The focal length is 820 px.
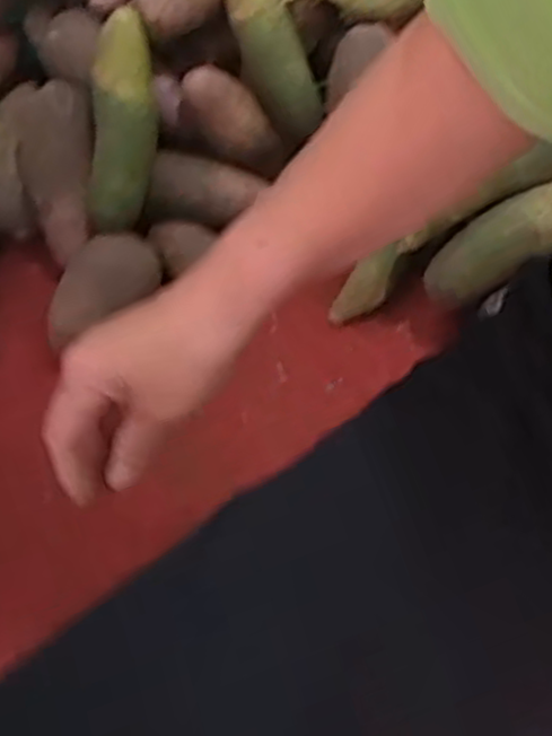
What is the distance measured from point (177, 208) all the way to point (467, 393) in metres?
0.502

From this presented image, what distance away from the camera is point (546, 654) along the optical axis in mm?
351

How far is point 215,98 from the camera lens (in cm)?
74.6

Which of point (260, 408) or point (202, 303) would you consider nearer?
point (202, 303)

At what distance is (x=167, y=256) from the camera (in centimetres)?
80.8

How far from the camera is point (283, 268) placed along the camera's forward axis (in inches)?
14.79

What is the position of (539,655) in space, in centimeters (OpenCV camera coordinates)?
(11.5, 12.3, 35.2)

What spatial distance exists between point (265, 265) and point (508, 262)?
0.378 metres

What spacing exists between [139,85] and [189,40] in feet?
0.327

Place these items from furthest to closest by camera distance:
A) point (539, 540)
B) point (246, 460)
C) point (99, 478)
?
point (246, 460) → point (99, 478) → point (539, 540)

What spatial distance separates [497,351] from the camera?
0.372 m

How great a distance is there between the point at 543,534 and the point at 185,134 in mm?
581

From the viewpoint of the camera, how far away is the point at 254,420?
0.733 meters

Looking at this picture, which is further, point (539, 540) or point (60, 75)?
point (60, 75)

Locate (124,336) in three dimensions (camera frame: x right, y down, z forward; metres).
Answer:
(-0.069, -0.016, 0.400)

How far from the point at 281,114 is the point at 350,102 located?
0.473m

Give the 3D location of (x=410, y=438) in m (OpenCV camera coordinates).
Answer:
(0.063, 0.031, 0.373)

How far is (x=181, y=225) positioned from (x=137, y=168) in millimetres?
74

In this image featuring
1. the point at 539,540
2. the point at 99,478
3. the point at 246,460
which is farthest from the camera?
the point at 246,460

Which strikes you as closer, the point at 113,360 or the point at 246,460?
the point at 113,360

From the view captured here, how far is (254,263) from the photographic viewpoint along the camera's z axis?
0.372 metres

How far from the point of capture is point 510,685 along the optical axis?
1.143 ft

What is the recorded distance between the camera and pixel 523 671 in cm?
35.0
